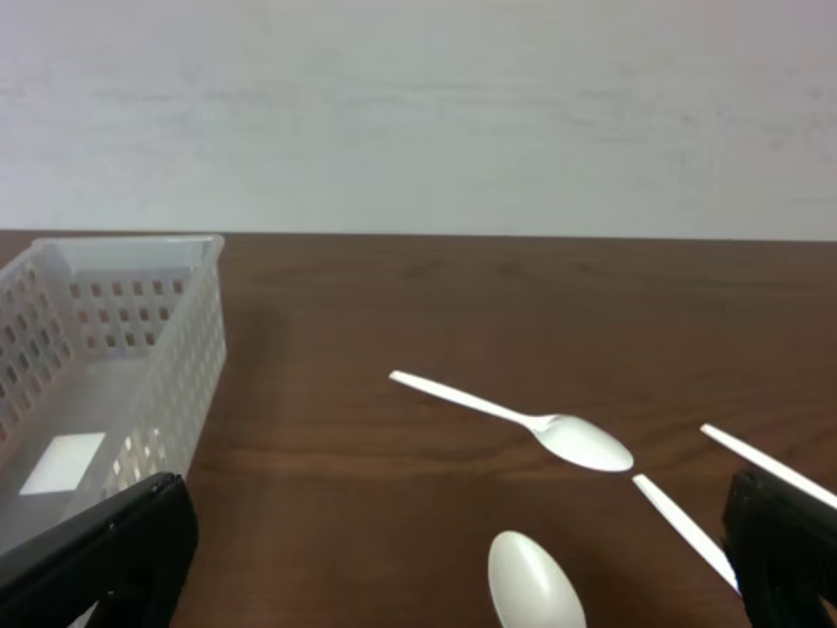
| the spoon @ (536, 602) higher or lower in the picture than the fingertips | Lower. |
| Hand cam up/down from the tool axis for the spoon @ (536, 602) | Down. |
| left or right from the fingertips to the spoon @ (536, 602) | Right. |
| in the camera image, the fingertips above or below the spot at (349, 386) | Below. |
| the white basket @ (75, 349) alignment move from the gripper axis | Left 26.3 centimeters, down 11.7 centimeters. |
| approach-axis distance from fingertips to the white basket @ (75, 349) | 27.3 centimeters. |
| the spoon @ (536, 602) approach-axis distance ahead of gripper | 10.3 centimeters. |
